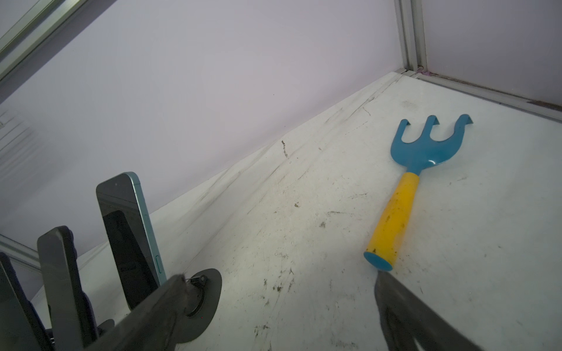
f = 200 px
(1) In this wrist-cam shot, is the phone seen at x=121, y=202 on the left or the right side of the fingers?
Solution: left
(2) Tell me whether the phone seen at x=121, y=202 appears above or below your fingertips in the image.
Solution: above
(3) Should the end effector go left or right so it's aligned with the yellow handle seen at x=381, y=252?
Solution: right
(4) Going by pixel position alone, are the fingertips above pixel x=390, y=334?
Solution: yes
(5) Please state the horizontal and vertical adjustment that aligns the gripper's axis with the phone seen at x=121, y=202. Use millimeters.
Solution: left by 168 millimeters, down by 34 millimeters
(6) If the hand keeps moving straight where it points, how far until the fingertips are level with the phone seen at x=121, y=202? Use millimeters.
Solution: around 110 millimeters
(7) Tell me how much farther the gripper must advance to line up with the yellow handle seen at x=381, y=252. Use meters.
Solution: around 0.064 meters
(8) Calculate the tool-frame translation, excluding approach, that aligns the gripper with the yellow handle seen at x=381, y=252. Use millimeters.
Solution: right by 91 millimeters, down by 50 millimeters
